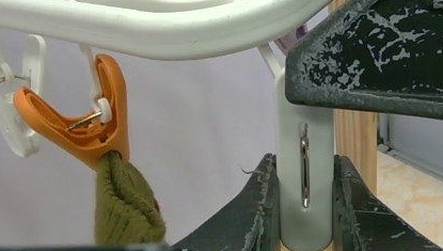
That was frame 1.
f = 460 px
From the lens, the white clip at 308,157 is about 12.0 cm away.
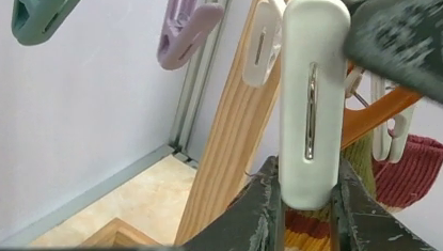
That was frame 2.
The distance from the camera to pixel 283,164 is 11.0 cm.
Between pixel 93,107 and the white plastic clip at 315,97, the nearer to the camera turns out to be the white plastic clip at 315,97.
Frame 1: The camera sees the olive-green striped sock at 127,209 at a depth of 18.9 cm.
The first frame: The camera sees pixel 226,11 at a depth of 12.0 cm.
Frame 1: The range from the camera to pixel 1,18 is 17.1 cm.
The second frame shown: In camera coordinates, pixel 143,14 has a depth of 65.0 cm.
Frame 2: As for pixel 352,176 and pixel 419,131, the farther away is pixel 419,131.
